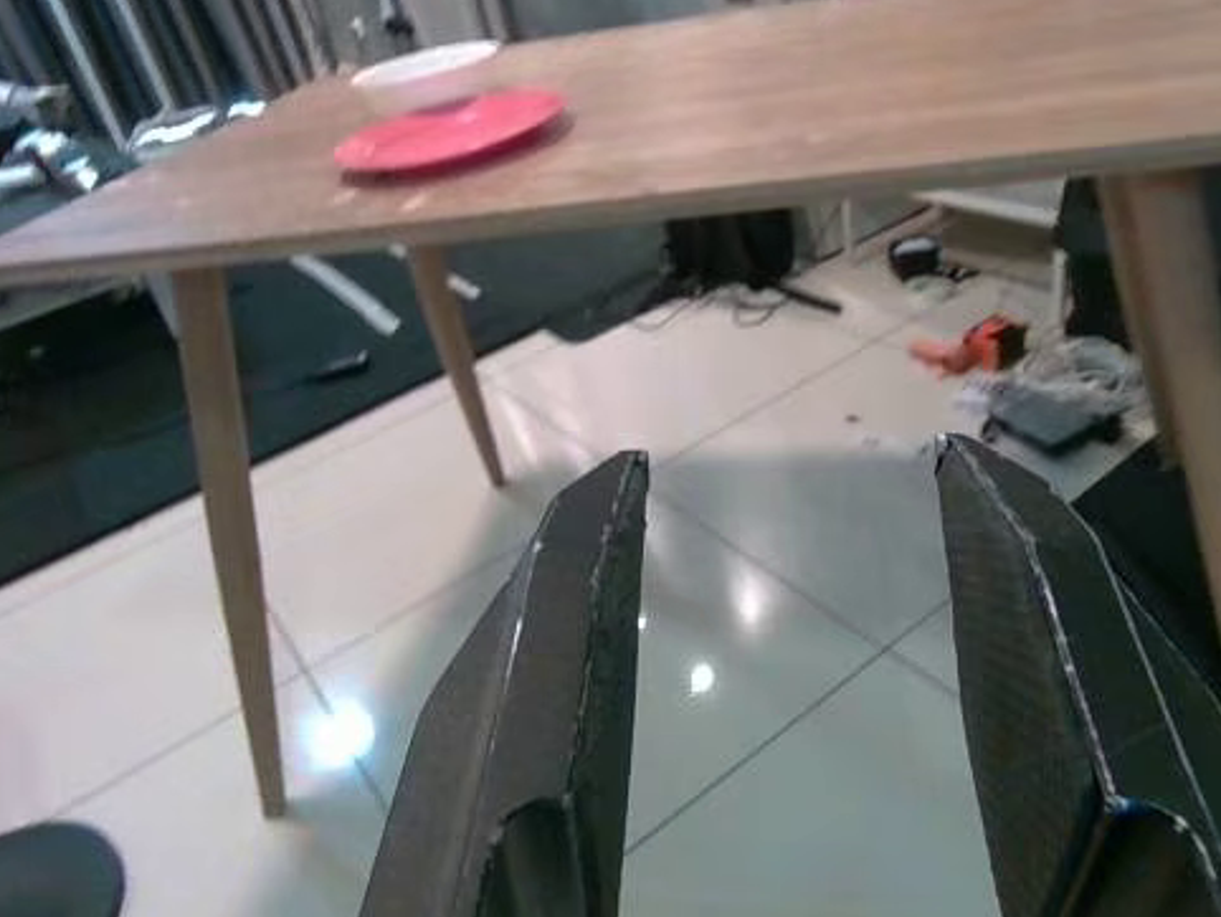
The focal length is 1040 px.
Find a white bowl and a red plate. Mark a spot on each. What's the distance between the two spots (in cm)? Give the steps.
White bowl: pixel (431, 77), depth ~ 100.2 cm
Red plate: pixel (492, 122), depth ~ 87.2 cm
Offset in the image plane ~ 11.2 cm
Depth offset = 100.2 - 87.2 = 13.0 cm
Straight-line distance = sqrt(offset in the image plane**2 + depth offset**2) = sqrt(11.2**2 + 13.0**2) = 17.2 cm
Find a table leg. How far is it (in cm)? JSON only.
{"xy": [211, 317], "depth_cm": 93.7}
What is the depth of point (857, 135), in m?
0.69
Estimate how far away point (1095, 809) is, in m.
0.07
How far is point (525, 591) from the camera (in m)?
0.09
